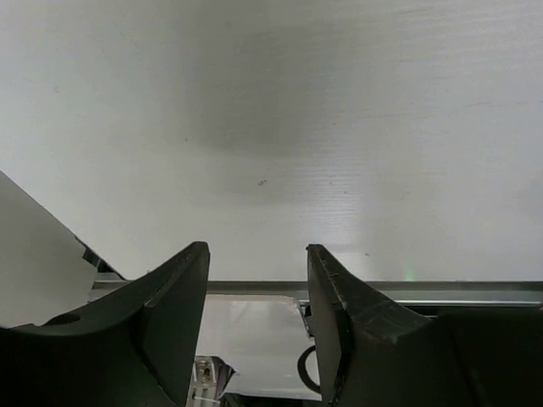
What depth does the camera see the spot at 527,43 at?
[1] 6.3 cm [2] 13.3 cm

[2]

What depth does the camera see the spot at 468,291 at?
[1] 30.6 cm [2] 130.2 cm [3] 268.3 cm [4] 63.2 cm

[1]

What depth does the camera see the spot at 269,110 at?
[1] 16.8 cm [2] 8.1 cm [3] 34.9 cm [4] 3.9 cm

[1]

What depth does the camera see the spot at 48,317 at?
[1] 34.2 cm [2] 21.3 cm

[1]

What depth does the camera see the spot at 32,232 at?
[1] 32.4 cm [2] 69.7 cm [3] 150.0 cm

[1]

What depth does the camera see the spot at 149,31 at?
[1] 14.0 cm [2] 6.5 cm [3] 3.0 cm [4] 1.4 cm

[1]

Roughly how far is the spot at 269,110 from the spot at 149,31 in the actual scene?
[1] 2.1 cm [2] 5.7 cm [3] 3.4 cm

[2]

